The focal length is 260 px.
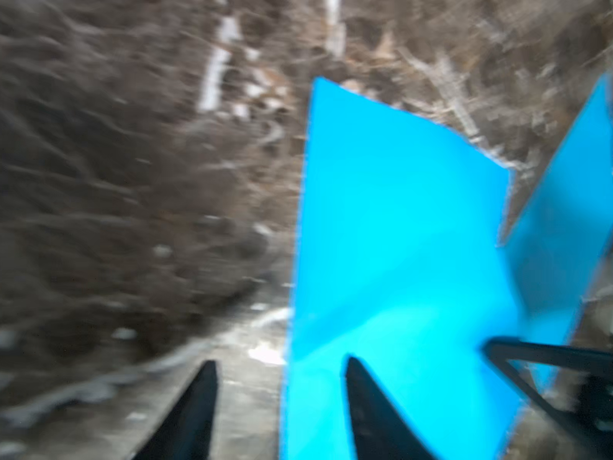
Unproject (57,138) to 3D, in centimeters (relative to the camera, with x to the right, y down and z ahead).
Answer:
(-7.9, -2.7, 7.2)

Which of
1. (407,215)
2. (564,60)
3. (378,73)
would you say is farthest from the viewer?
(564,60)

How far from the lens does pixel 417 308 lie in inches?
7.04

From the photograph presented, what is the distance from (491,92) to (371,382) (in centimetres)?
23.0

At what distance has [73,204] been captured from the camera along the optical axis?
0.077 m

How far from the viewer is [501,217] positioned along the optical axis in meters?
0.240

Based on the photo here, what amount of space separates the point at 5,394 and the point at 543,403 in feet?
0.896

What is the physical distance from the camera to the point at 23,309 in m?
0.072

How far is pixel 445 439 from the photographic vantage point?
20.6 cm

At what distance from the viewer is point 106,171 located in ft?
0.265

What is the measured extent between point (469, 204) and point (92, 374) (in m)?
0.240

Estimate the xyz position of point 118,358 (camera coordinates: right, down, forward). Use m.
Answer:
(-0.069, 0.044, 0.088)

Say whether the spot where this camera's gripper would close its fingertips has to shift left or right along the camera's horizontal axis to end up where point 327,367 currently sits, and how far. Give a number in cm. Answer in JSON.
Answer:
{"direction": "right", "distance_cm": 2.2}

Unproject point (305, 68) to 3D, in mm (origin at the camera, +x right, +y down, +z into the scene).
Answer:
(-1, -71, 120)

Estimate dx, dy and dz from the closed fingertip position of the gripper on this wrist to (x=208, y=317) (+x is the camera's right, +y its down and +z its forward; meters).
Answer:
(-0.031, -0.013, 0.010)

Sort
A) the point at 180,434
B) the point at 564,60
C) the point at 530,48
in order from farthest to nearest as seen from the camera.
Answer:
the point at 564,60, the point at 530,48, the point at 180,434

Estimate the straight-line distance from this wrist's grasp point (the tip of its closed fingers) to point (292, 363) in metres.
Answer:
0.040

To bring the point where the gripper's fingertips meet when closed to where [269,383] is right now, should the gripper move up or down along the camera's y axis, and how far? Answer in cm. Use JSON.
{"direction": "down", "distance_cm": 2.2}

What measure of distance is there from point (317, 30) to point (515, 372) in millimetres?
237

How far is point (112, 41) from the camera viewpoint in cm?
7.8

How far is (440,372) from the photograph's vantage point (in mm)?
196

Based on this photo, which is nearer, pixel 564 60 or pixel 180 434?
pixel 180 434

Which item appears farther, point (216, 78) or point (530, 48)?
point (530, 48)

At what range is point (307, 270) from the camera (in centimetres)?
13.2

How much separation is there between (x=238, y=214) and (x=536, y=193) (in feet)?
1.002
